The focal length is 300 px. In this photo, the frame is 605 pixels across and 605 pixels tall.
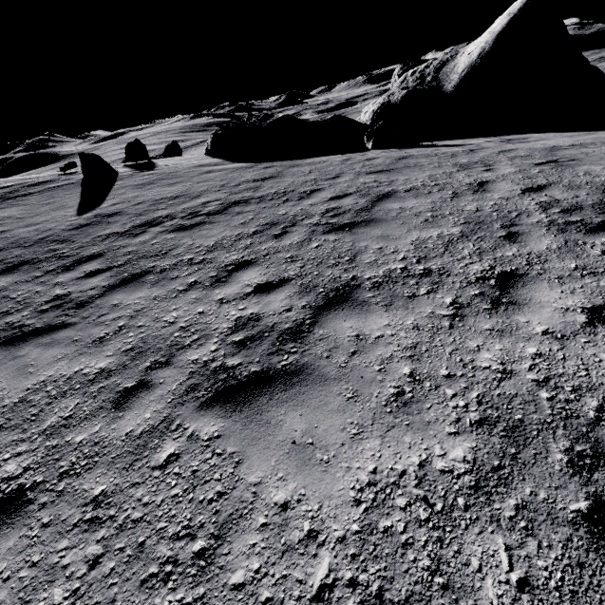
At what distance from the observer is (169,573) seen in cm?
203

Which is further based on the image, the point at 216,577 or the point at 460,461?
the point at 460,461

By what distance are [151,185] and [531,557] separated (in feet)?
47.8

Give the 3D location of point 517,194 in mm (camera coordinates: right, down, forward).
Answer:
(4340, -2191, 6147)

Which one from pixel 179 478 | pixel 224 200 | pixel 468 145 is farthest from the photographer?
pixel 468 145

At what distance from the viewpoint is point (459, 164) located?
28.6 feet

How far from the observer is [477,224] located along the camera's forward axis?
536 cm

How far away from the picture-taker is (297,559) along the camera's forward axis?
197 centimetres

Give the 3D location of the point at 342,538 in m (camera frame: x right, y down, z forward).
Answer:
(0.27, 1.57, 2.02)

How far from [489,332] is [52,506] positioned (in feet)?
14.4

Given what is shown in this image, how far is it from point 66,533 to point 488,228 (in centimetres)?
650

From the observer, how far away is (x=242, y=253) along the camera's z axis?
597 centimetres

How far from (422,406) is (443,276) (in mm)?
2210

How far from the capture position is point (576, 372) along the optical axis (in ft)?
8.92

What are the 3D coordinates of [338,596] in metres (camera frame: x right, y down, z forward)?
(0.21, 1.74, 1.80)

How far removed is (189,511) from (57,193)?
1712 centimetres

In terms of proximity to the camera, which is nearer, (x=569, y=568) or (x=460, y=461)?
(x=569, y=568)

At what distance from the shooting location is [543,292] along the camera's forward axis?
3.66 m

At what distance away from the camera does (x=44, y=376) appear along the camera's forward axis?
12.9 feet

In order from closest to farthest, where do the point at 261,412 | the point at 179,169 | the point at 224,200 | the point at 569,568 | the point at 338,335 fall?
the point at 569,568 → the point at 261,412 → the point at 338,335 → the point at 224,200 → the point at 179,169

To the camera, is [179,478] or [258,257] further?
[258,257]

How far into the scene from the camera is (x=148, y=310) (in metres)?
4.81

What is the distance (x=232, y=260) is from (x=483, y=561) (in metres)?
5.19
